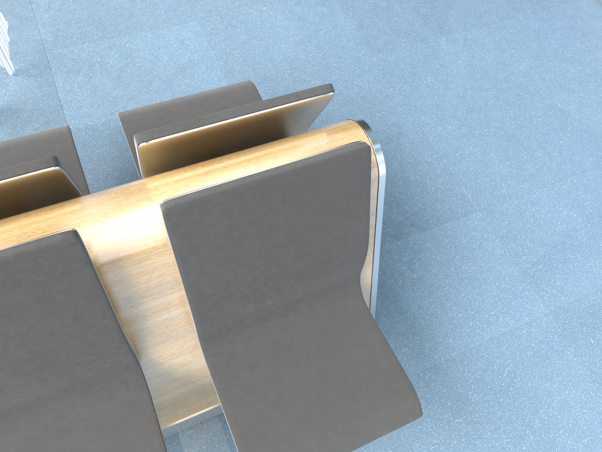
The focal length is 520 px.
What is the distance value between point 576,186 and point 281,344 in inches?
64.7

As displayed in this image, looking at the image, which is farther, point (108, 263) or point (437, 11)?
point (437, 11)

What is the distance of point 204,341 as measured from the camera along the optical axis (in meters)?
1.40

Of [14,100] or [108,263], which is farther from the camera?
[14,100]

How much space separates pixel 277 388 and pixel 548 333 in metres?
1.16

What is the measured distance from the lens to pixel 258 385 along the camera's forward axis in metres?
1.40

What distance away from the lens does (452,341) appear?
1924 mm

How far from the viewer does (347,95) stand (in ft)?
8.13

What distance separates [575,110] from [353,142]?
1792 millimetres

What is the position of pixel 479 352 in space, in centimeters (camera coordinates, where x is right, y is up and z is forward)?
(66, -46, 191)

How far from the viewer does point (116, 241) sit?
1.15 meters

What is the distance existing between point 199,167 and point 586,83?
2306 mm

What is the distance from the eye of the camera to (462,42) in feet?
9.00

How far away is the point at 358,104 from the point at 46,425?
1.82 metres

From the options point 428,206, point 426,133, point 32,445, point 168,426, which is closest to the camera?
point 32,445

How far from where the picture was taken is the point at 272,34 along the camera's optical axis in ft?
8.64

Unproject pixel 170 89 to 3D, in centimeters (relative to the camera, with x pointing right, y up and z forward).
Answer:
(-60, 63, 239)

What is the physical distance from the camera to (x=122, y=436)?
1305mm

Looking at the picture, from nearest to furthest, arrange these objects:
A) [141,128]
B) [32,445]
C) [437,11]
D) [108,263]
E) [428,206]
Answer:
[108,263] < [32,445] < [141,128] < [428,206] < [437,11]

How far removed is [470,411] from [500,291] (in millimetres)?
494

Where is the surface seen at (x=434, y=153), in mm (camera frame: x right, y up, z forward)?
(605, 328, 2357)

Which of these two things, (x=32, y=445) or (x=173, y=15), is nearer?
(x=32, y=445)

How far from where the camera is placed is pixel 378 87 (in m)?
2.52
